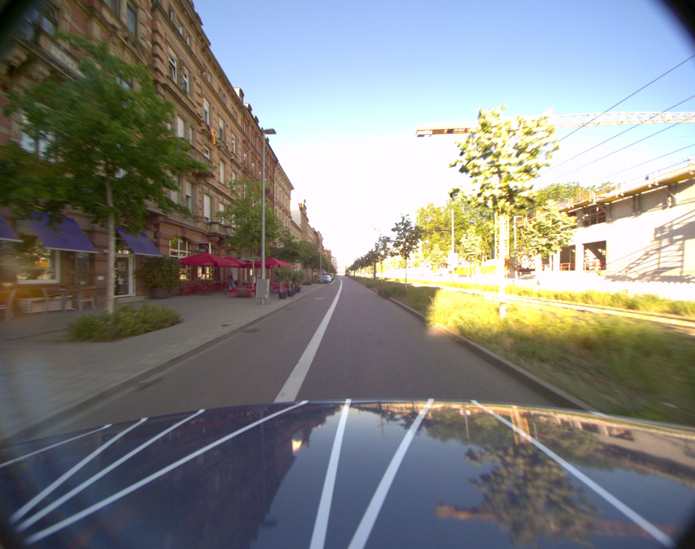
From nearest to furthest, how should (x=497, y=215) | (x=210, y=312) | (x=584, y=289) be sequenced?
(x=497, y=215) → (x=210, y=312) → (x=584, y=289)

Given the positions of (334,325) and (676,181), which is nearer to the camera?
(334,325)

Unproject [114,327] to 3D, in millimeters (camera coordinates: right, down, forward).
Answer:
(-5630, 1199, 5861)

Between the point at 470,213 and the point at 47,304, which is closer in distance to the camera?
the point at 47,304

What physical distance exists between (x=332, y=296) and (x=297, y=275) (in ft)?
10.0

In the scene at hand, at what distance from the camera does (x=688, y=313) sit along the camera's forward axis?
28.7 feet

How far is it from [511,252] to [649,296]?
67.0 meters

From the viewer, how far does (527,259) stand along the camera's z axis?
75347mm

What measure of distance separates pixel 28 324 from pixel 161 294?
581cm

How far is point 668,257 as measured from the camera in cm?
2307

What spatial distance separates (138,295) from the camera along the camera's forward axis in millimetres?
12599

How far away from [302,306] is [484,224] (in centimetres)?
6459

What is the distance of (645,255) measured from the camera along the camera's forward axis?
25.0m

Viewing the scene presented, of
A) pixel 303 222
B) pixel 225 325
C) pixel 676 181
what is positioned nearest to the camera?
pixel 225 325

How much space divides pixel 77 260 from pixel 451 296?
1591 centimetres

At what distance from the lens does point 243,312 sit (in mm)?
10295

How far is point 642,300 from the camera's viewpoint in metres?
10.4

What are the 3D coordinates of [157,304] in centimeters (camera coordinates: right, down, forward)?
(-930, 132, 1185)

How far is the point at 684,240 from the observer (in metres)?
21.8

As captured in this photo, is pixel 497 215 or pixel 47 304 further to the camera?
pixel 47 304

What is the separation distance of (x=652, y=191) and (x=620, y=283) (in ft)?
61.0

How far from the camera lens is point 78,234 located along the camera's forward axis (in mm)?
9522

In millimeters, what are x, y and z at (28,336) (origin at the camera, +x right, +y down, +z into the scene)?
(-7926, 1450, 6029)
